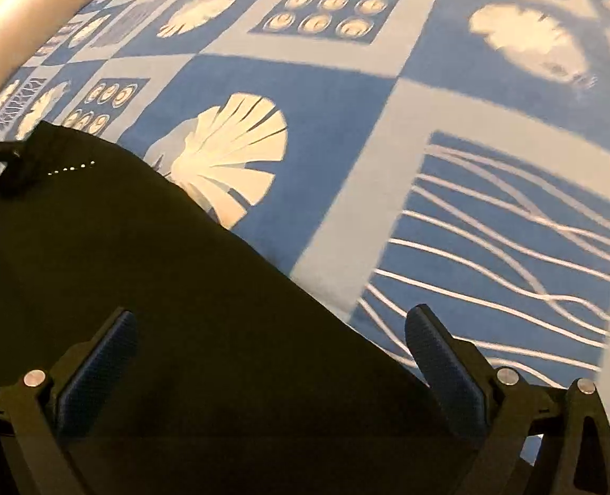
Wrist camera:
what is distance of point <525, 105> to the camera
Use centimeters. 18.5 centimeters
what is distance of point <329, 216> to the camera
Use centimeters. 18.7 centimeters
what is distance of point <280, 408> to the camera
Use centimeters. 13.0 centimeters
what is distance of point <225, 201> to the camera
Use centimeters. 20.7 centimeters
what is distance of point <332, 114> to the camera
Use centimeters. 22.0 centimeters
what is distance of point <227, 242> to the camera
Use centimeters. 18.0 centimeters
